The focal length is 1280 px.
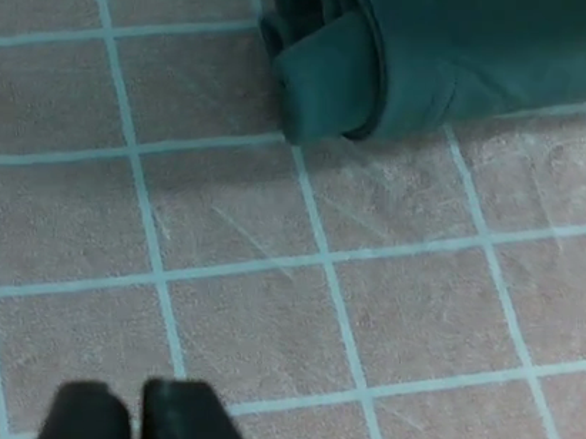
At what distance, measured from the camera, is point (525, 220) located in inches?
15.59

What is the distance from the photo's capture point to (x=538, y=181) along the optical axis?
1.323 feet

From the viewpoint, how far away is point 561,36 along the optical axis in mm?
403

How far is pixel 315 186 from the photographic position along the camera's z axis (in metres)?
0.381

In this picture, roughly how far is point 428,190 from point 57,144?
11.1cm

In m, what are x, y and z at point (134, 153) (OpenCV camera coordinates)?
(-0.045, -0.019, 0.369)

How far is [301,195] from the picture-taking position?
378mm

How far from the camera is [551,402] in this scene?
0.370m

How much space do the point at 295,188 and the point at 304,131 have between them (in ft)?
0.055

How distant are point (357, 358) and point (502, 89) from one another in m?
0.095

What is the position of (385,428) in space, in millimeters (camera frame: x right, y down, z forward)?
(24, 55, 352)

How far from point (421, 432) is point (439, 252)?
0.055 m

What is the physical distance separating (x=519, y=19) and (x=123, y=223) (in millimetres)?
138

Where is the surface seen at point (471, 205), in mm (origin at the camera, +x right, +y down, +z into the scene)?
(52, -4, 393)

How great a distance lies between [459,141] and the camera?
0.403 metres

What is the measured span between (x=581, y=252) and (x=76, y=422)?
308mm

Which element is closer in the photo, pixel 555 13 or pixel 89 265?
pixel 89 265

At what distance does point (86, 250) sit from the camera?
35.1cm

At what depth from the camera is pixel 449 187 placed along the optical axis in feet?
1.293
